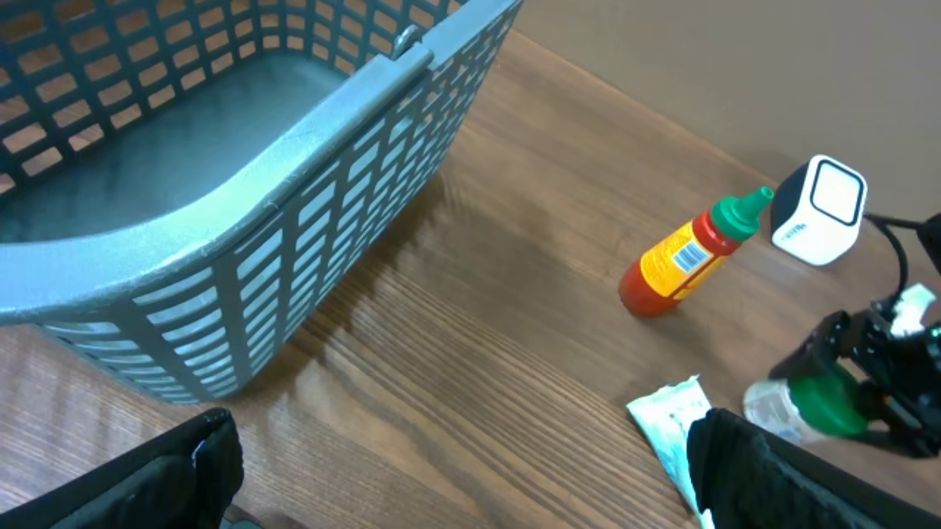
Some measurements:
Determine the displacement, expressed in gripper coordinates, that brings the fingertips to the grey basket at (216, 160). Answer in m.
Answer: 0.23m to the left, 0.03m down, 0.36m forward
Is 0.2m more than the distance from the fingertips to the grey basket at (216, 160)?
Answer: no
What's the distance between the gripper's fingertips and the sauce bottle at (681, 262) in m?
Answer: 0.40m
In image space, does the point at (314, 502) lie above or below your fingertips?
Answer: below
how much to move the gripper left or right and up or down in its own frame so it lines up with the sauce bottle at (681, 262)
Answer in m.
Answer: 0.19m to the right, 0.12m down
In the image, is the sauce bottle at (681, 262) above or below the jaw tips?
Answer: above
